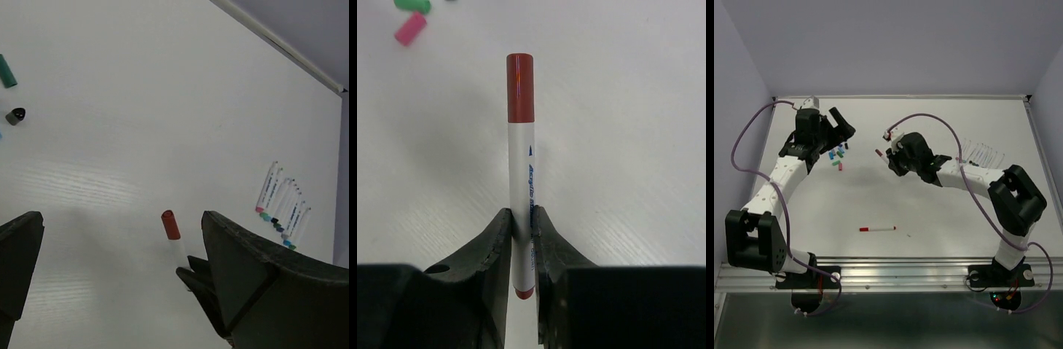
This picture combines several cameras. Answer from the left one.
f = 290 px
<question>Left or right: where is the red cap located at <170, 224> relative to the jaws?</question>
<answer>right</answer>
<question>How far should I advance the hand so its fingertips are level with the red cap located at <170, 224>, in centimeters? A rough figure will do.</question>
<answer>6</answer>
